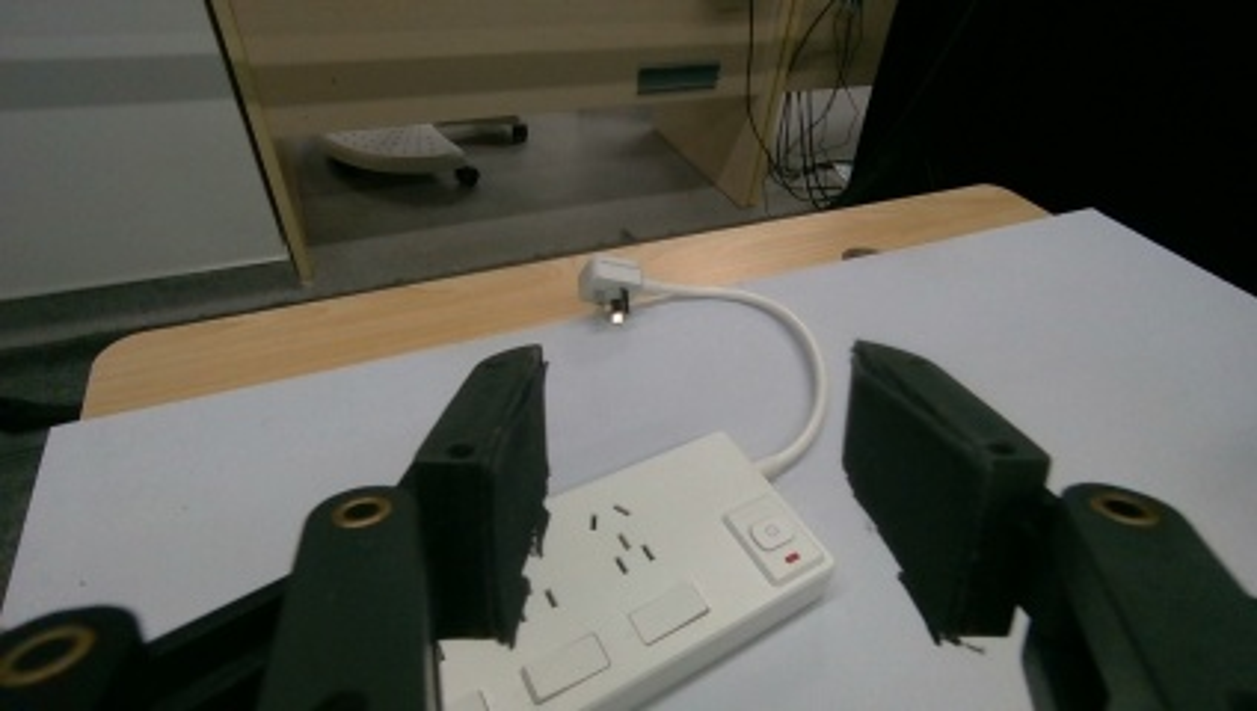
Query: How much jaw opening does the plug at <609, 282> require? I need it in m.
Result: Around 0.034 m, I'd say.
Query: How far does the white power strip at <683, 561> sit from the plug at <609, 282>? I need it in m.
Result: It's about 0.193 m.
Query: What's the range from the camera to the plug at <609, 282>? I need it in m.
Result: 0.403 m or so.
Query: Can you tell how far the white power strip at <683, 561> is from the camera? I need it in m.
Result: I'd say 0.265 m.
